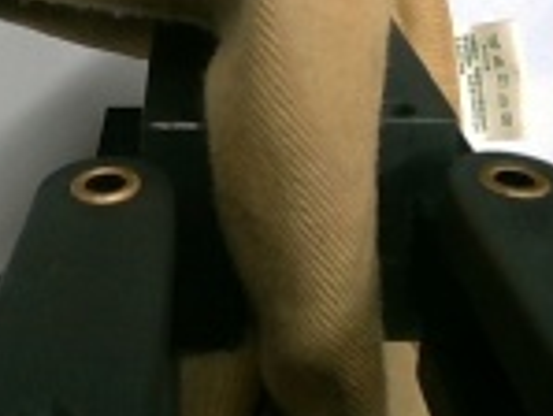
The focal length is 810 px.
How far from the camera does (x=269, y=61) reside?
0.265 feet

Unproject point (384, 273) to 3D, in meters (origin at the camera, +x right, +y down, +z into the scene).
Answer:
(0.011, 0.007, 0.089)

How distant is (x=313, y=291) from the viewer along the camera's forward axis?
0.079 m

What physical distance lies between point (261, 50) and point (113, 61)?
0.545 ft

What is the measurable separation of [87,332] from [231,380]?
33 millimetres

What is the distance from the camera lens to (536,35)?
30.2 cm

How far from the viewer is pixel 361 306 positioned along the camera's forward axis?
8.1 centimetres

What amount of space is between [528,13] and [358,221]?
249 mm

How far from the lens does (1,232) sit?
0.697 feet

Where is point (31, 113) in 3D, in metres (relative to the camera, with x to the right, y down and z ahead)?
(-0.070, -0.027, 0.224)

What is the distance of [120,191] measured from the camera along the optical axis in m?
0.080

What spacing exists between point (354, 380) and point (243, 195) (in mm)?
21

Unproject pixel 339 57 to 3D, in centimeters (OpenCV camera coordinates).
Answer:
(0.7, -1.6, 8.6)

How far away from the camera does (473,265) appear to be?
0.245 ft

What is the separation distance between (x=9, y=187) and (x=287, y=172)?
15.5 centimetres

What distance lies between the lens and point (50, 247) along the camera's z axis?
0.231 ft

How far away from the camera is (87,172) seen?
81 millimetres
